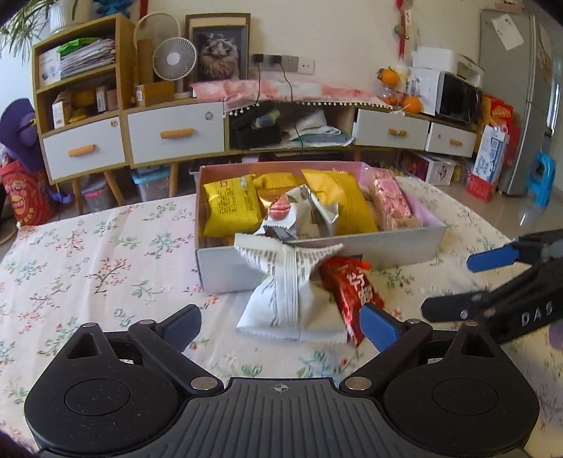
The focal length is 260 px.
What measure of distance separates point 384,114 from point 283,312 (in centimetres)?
116.1

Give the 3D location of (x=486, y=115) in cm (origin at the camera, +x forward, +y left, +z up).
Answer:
(113.6, -128.5, 80.5)

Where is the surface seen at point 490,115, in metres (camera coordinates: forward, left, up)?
(1.133, -1.330, 0.819)

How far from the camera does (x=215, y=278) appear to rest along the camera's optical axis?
0.206 m

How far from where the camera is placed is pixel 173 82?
788 mm

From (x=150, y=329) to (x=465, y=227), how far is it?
42.3 centimetres

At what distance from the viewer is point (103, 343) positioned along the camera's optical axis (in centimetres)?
6.9

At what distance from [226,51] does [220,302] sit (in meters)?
1.161

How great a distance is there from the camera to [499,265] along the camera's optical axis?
186 mm

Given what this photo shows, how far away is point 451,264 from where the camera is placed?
0.263m

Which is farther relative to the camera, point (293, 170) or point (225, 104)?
point (225, 104)

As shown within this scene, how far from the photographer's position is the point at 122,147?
80.4 centimetres

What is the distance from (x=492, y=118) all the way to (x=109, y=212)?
1.948 metres

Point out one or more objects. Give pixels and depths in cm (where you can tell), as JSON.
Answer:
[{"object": "white striped packet", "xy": [289, 296], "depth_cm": 15.9}, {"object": "snack box", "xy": [387, 250], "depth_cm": 23.5}, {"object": "low sideboard", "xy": [176, 134], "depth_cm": 84.2}, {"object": "pink bar", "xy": [391, 201], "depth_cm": 28.5}, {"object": "blue stool", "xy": [544, 176]}, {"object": "red packet", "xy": [352, 289], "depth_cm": 18.3}]

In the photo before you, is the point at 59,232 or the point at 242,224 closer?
the point at 242,224

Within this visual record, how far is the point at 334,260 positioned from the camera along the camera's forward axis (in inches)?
8.08

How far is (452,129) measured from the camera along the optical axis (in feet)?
3.798

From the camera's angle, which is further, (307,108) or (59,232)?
(307,108)
